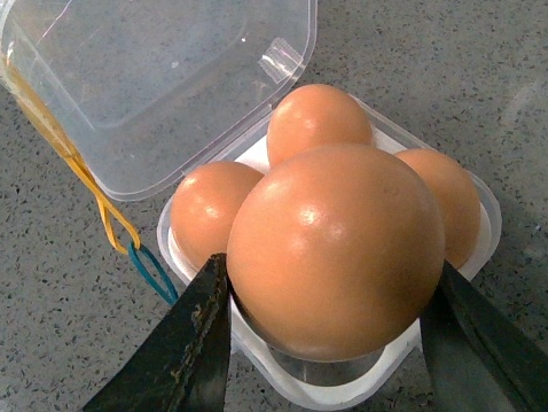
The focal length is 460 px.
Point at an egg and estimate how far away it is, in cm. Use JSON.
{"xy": [336, 245], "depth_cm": 7.9}
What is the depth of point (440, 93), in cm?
23.4
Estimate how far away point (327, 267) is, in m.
0.079
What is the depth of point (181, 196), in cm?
15.0
